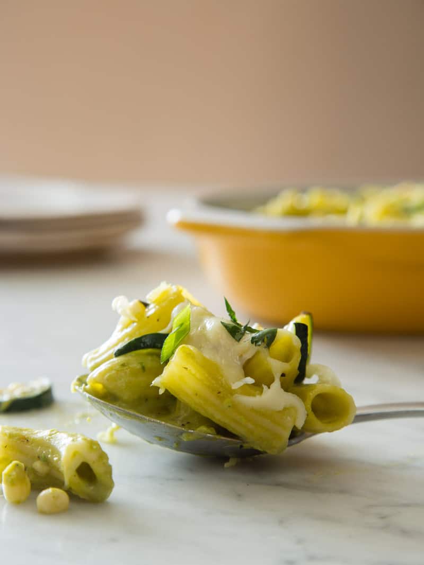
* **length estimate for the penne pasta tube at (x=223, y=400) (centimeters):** 5
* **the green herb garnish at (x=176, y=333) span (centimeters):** 2
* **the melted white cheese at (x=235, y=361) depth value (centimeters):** 41
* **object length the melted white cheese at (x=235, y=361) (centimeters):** 6
